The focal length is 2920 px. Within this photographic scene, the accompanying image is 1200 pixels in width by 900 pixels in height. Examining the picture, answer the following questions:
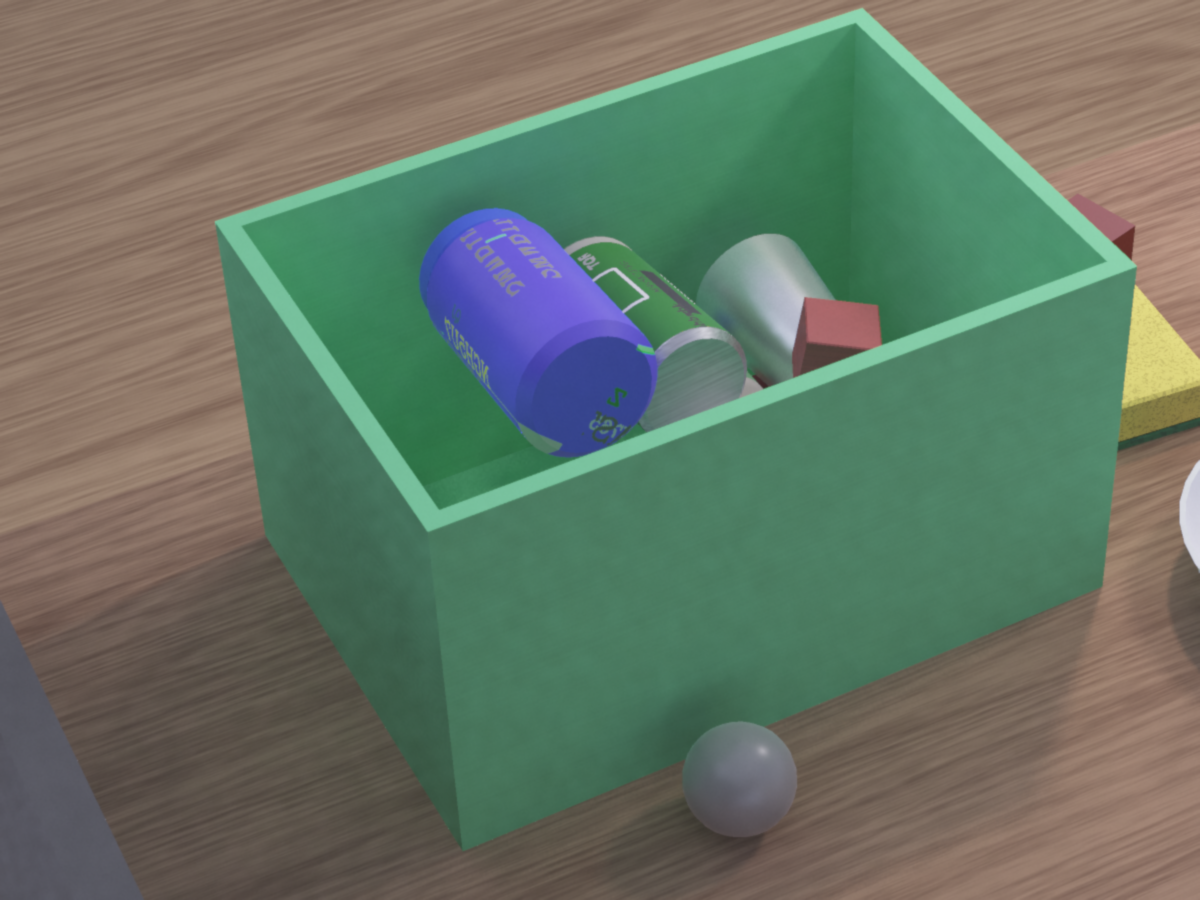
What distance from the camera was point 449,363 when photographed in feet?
5.23

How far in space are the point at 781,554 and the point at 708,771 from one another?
111 millimetres

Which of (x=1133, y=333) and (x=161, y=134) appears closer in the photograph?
(x=1133, y=333)

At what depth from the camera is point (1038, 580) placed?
1.54 meters

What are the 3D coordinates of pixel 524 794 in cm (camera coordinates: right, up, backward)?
(-3.7, -17.1, -144.4)

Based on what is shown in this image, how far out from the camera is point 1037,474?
1.48 meters

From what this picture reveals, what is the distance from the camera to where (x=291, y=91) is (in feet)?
10.72

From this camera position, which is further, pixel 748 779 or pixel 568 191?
pixel 568 191

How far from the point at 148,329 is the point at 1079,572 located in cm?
159.8

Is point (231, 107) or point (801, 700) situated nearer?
point (801, 700)

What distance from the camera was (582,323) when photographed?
4.627 ft

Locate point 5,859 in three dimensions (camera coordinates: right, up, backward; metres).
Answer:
(-0.245, -0.169, -1.201)

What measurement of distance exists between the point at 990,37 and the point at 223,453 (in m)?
1.04

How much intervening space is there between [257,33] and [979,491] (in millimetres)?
2040

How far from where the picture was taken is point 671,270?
1.63 m

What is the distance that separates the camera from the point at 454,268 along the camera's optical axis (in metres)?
1.48

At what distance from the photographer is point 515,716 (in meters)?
1.41
